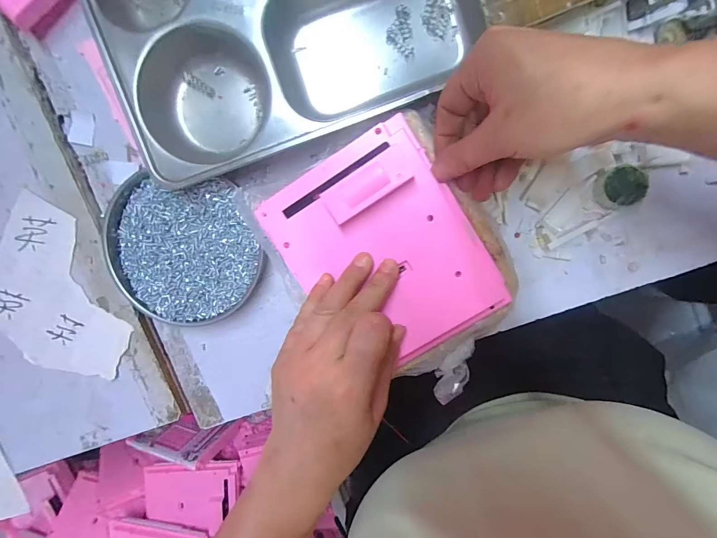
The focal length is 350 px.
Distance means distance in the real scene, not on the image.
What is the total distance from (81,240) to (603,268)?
455 millimetres

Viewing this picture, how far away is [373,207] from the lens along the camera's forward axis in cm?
25.0

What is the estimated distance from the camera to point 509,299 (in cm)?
26.2

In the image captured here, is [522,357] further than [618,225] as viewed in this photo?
Yes

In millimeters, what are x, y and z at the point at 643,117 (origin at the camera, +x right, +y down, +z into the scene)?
(129, -69, 160)

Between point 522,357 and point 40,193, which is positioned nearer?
point 40,193

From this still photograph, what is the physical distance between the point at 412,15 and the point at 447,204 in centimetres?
16.1

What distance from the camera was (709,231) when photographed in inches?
11.34

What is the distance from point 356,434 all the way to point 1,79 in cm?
41.3

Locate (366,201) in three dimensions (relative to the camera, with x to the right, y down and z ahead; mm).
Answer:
(6, -45, 234)

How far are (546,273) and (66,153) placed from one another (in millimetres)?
431

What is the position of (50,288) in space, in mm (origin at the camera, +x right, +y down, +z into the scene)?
(-286, 18, 328)

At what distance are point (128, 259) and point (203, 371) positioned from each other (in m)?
0.12

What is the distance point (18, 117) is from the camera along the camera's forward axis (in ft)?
1.00

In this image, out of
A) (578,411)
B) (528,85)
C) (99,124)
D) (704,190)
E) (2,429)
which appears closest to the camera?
(528,85)

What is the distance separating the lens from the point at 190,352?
0.34 m

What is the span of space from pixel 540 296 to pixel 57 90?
1.501 feet

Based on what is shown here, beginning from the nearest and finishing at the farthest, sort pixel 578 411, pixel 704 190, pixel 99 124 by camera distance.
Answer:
pixel 578 411 → pixel 704 190 → pixel 99 124

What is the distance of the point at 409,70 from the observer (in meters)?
0.28

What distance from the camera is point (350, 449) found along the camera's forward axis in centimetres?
21.7

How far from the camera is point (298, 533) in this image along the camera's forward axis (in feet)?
0.77

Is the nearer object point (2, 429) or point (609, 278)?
point (609, 278)

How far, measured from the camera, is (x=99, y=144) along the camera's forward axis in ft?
1.03
